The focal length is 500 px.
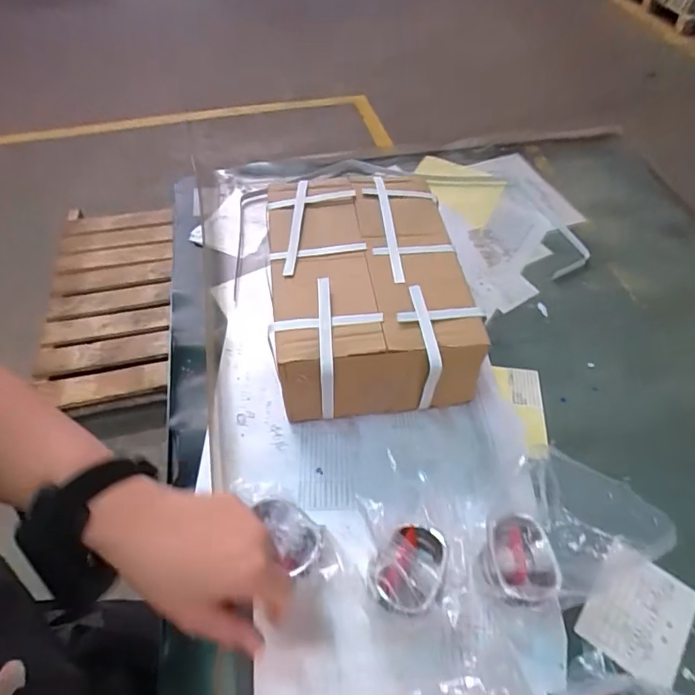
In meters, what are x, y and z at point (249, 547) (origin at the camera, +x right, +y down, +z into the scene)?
(-0.062, 0.126, 0.314)

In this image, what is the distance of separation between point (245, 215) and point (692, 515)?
72.4 cm

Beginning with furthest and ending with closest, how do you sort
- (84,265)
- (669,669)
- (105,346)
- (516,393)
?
(84,265)
(105,346)
(516,393)
(669,669)

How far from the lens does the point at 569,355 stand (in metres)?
0.642

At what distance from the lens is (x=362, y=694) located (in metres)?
0.410

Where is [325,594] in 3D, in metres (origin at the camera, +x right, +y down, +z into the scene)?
(-0.020, 0.225, 0.449)

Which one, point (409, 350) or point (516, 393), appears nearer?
point (409, 350)

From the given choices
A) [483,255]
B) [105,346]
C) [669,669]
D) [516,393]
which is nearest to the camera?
[669,669]

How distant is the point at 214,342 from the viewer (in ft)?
2.115

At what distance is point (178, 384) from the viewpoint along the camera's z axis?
1.972 ft

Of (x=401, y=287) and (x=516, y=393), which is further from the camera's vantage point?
(x=516, y=393)

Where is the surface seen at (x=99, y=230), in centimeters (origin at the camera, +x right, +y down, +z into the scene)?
(-94.1, -44.2, 193.7)

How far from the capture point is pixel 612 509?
0.412 meters

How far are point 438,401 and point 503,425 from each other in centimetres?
7.9

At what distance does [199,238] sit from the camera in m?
0.776

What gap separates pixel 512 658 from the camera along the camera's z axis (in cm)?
42.1

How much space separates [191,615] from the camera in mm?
309

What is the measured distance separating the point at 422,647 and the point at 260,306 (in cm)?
44.3

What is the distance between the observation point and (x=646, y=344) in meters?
0.643

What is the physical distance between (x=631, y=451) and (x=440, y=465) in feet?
0.717

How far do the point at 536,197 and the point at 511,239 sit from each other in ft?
0.362

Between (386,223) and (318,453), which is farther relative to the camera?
(386,223)

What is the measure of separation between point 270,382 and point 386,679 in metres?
0.324
